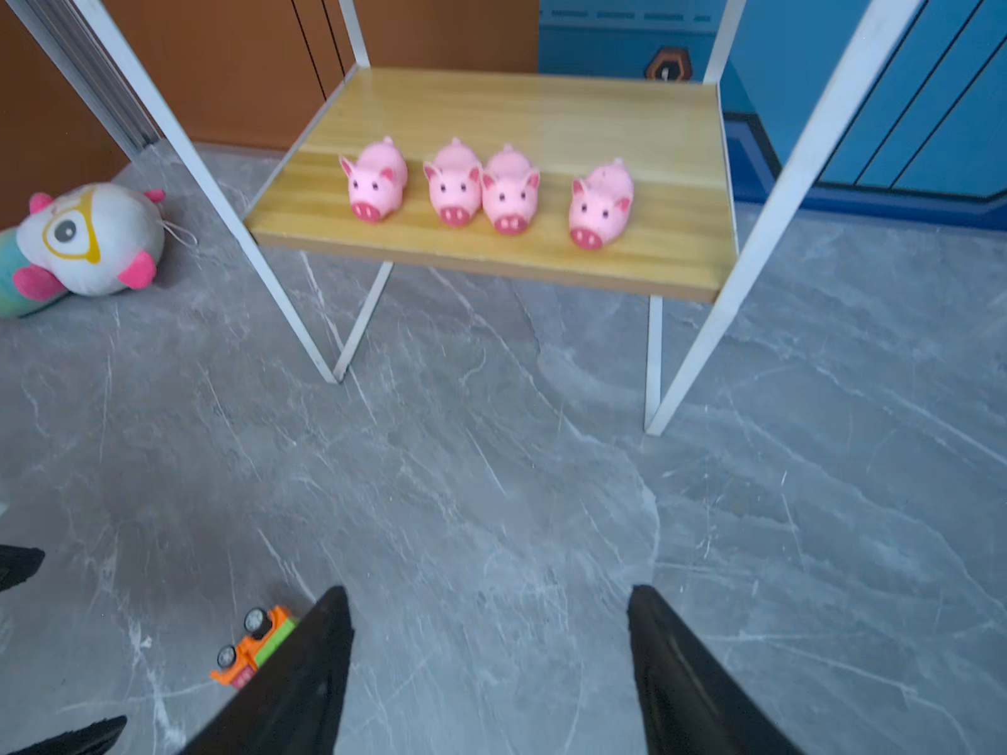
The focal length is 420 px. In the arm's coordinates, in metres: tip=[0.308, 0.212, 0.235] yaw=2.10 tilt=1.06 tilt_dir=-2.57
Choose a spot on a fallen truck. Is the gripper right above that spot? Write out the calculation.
Fallen truck: at (253, 643)
Where the gripper would land: (518, 654)
Offset right in the picture: about -0.166 m
Offset up in the picture: about 0.003 m
Picture right, in the arm's axes = (cos(yaw), sin(yaw)) = (cos(2.10), sin(2.10)) = (-0.505, 0.863)
Picture up, in the arm's axes = (-sin(yaw), cos(yaw)) = (-0.863, -0.505)
Move = offset right * picture right + offset up * picture up = -0.166 * (-0.505, 0.863) + 0.003 * (-0.863, -0.505) = (0.081, -0.145) m
New position = tip + move = (0.308, 0.212) + (0.081, -0.145) = (0.389, 0.067) m
Distance to move = sqrt(0.081^2 + (-0.145)^2) = 0.166 m
Lined up (within 0.02 m)? 0.166 >= 0.02, so no
